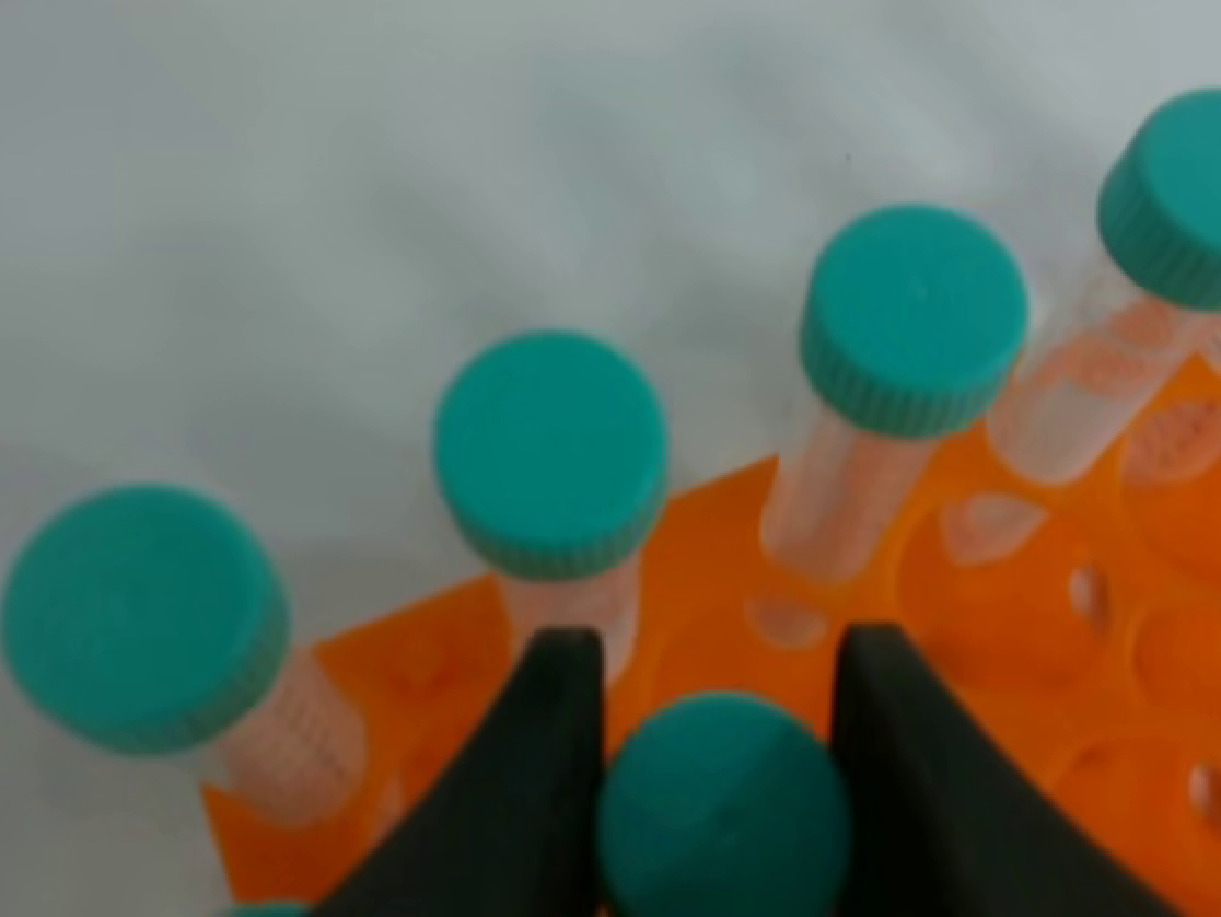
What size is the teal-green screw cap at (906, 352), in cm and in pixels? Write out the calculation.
True size ≈ 2.6 cm
Edge pixels: (886, 434), (942, 209)
Size in the image = √((942 - 886)² + (434 - 209)²) = 232 px
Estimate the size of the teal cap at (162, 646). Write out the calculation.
True size ≈ 2.5 cm
Edge pixels: (61, 511), (222, 727)
Size in the image = √((222 - 61)² + (727 - 511)²) = 269 px
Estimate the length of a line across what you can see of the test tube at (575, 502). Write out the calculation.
True size ≈ 2.3 cm
Edge pixels: (436, 474), (655, 519)
Size in the image = √((655 - 436)² + (519 - 474)²) = 224 px
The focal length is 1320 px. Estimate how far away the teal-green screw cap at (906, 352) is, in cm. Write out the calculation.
Distance = focal length × true size / size in the image = 1320 × 2.6 / 232 = 14.8 cm
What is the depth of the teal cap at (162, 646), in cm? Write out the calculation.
Distance = focal length × true size / size in the image = 1320 × 2.5 / 269 = 12.3 cm
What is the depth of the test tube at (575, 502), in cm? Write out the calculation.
Distance = focal length × true size / size in the image = 1320 × 2.3 / 224 = 13.6 cm
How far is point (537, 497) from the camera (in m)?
0.132
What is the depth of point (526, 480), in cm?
13.2
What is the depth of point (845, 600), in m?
0.196
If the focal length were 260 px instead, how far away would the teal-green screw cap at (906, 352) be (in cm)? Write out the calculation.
Distance = focal length × true size / size in the image = 260 × 2.6 / 232 = 2.9 cm
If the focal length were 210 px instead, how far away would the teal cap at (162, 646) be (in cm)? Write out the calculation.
Distance = focal length × true size / size in the image = 210 × 2.5 / 269 = 2.0 cm
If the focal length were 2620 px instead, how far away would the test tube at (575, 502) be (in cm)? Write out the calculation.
Distance = focal length × true size / size in the image = 2620 × 2.3 / 224 = 26.9 cm
